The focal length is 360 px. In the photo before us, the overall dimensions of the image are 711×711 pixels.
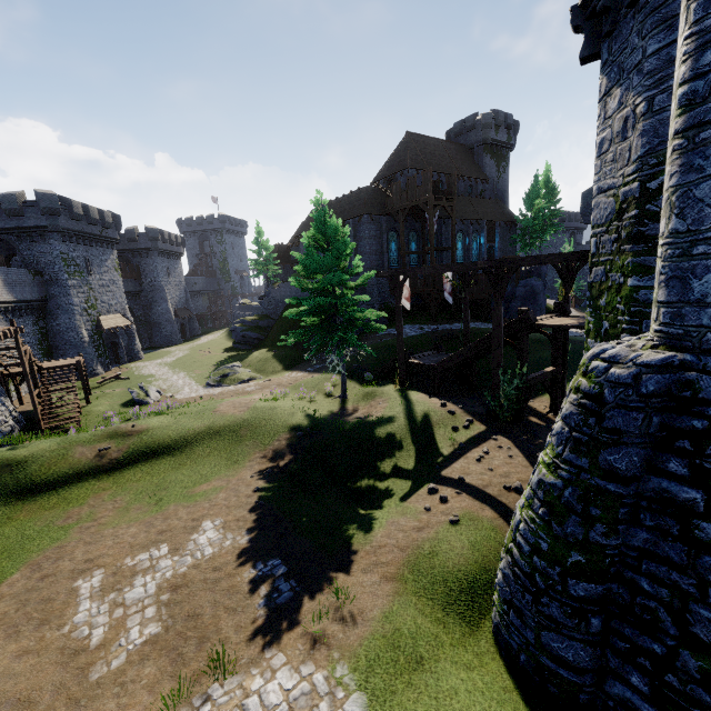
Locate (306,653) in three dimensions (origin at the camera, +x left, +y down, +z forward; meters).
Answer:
(0.90, 5.41, 6.45)

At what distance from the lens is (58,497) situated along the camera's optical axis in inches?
533

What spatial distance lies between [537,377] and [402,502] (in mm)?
9408

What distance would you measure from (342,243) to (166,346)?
45537 millimetres

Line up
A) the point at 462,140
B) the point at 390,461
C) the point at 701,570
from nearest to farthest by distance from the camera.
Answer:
the point at 701,570 → the point at 390,461 → the point at 462,140

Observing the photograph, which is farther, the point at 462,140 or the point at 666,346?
the point at 462,140

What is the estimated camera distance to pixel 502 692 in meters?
5.76

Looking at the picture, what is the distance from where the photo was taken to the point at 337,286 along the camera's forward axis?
1805 cm

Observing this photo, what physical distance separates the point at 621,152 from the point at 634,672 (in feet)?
35.2

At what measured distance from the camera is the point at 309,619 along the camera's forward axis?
721 centimetres

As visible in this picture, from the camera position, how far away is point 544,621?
5.55m

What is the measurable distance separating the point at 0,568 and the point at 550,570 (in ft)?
47.0

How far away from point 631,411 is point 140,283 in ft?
197

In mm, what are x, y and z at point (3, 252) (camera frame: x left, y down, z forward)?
(33072, -9666, 33438)

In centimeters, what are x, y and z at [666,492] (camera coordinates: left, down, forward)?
(-408, 180, 468)

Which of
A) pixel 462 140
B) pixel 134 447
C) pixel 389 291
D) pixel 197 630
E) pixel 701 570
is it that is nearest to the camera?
pixel 701 570

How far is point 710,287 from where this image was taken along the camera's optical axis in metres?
4.46

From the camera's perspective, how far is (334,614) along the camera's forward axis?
7.24m

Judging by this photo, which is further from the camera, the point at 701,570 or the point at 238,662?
the point at 238,662

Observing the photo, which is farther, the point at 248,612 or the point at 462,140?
the point at 462,140

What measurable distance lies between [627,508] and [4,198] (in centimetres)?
4551

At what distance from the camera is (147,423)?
17.7 metres

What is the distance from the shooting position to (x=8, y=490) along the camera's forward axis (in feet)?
43.8
